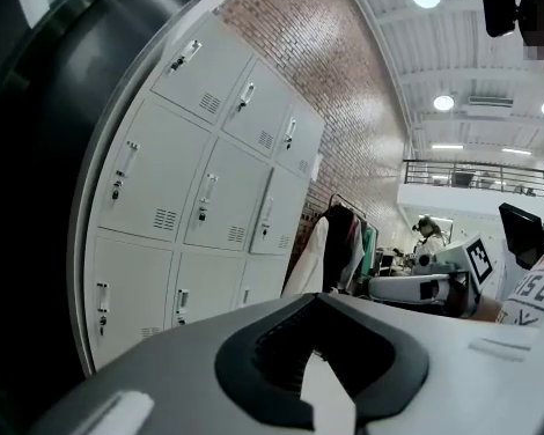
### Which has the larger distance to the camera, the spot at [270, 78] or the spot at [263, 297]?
the spot at [263, 297]

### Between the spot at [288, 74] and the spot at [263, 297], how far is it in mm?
1764 mm

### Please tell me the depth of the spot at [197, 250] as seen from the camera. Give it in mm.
668 mm

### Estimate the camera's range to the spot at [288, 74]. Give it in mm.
1300 mm

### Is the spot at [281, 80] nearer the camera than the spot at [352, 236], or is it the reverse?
the spot at [281, 80]

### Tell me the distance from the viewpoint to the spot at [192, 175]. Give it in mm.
619 mm

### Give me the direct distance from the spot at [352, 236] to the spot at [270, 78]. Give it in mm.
1378 mm

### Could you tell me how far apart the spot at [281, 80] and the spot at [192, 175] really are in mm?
664 mm

